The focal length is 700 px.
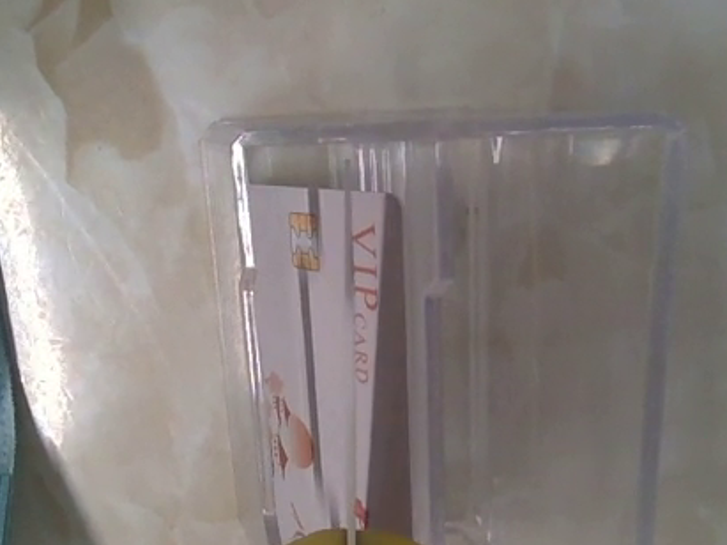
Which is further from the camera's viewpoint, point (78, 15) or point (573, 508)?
point (573, 508)

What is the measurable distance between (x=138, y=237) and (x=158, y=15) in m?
0.051

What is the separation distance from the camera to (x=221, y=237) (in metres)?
0.167

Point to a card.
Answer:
(317,353)

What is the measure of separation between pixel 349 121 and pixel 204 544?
0.388 ft

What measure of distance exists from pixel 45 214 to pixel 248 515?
9.3cm

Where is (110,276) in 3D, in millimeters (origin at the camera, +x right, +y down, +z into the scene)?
(-62, 1, 170)

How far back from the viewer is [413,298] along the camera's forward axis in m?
0.167

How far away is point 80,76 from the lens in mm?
160

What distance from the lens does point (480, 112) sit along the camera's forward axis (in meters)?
0.158

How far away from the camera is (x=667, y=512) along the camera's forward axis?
17.7 centimetres

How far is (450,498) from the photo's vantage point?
0.587 ft

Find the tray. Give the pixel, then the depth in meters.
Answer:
[653,402], 0.171 meters

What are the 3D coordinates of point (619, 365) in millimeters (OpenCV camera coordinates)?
(62, 23, 169)

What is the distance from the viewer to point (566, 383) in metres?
0.171

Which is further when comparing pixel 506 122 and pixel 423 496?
pixel 423 496

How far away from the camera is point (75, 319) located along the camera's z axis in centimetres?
17.3

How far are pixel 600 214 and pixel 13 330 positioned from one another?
0.482 ft
